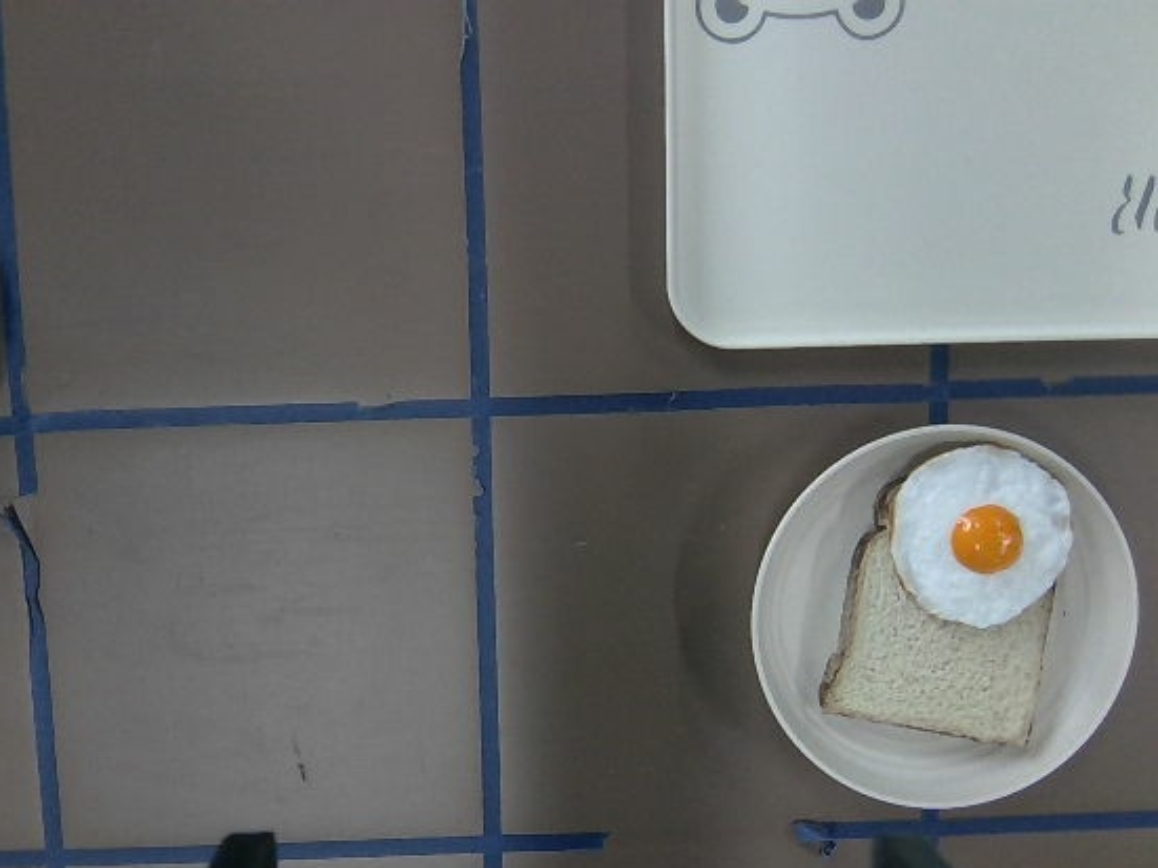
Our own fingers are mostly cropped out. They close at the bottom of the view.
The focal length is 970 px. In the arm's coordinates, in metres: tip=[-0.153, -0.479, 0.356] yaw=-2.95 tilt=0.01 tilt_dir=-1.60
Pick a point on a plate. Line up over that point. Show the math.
Plate: pixel (885, 761)
Going straight down, the gripper lands at: (513, 551)
Error right in the picture ≈ 0.200 m
Error up in the picture ≈ -0.115 m
Picture right, in the arm's axes = (cos(yaw), sin(yaw)) = (cos(-2.95), sin(-2.95)) = (-0.982, -0.190)
Picture up, in the arm's axes = (-sin(yaw), cos(yaw)) = (0.190, -0.982)
Move = error right × picture right + error up × picture up = 0.200 × (-0.982, -0.190) + (-0.115) × (0.190, -0.982) = (-0.218, 0.075) m
Target = tip + move = (-0.153, -0.479) + (-0.218, 0.075) = (-0.371, -0.404) m
Distance to move = √((-0.218)² + 0.075²) = 0.231 m
Lined up before the move (within 0.02 m)? 0.231 ≥ 0.02, so no
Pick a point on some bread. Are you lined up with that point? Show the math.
Bread: pixel (917, 671)
Going straight down, the gripper lands at: (513, 551)
Error right in the picture ≈ 0.212 m
Error up in the picture ≈ -0.063 m
Picture right, in the arm's axes = (cos(yaw), sin(yaw)) = (cos(-2.95), sin(-2.95)) = (-0.982, -0.190)
Picture up, in the arm's axes = (-sin(yaw), cos(yaw)) = (0.190, -0.982)
Move = error right × picture right + error up × picture up = 0.212 × (-0.982, -0.190) + (-0.063) × (0.190, -0.982) = (-0.220, 0.022) m
Target = tip + move = (-0.153, -0.479) + (-0.220, 0.022) = (-0.373, -0.457) m
Distance to move = √((-0.220)² + 0.022²) = 0.221 m
Lined up (within 0.02 m)? 0.221 ≥ 0.02, so no
